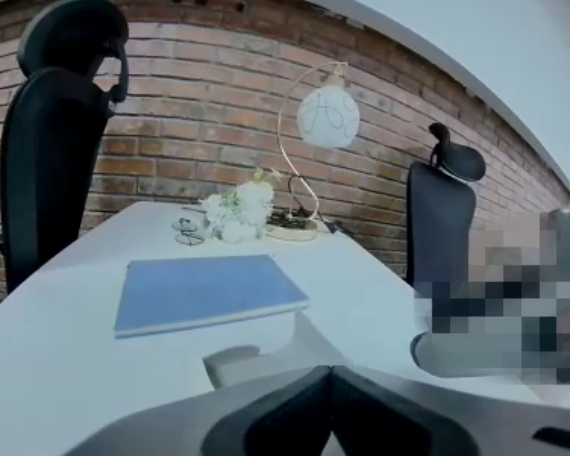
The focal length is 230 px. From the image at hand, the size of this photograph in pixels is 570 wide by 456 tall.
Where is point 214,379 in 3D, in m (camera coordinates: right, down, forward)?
(-0.062, 0.120, 0.163)

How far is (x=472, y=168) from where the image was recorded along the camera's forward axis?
704 mm

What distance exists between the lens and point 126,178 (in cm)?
67.1

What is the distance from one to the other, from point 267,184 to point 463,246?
789 mm

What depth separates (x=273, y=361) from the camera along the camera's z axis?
0.188 metres

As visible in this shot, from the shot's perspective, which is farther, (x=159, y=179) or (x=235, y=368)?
(x=159, y=179)

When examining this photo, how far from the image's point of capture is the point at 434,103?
777 mm

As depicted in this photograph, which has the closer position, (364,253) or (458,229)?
(364,253)

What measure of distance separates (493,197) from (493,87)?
664 millimetres

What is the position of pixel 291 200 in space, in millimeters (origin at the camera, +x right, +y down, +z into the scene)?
(22, -95, 797)

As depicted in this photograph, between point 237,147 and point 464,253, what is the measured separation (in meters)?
0.930

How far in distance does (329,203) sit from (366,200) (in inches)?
6.02

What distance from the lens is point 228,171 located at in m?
0.731

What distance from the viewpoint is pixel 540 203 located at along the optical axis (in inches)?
45.16

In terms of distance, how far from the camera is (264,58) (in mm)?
648

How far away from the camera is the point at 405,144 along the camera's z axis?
0.811 metres

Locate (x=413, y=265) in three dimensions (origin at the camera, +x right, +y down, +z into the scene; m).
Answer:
(0.407, 0.117, 0.650)

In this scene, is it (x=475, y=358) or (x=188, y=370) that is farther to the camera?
(x=188, y=370)

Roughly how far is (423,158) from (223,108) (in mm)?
781

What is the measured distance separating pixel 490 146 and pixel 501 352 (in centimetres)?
136.3

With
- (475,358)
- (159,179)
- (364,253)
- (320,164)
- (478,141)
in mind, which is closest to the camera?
(475,358)

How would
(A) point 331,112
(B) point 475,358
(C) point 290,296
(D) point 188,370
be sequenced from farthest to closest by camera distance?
(A) point 331,112, (C) point 290,296, (D) point 188,370, (B) point 475,358

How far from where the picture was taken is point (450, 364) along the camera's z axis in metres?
0.084
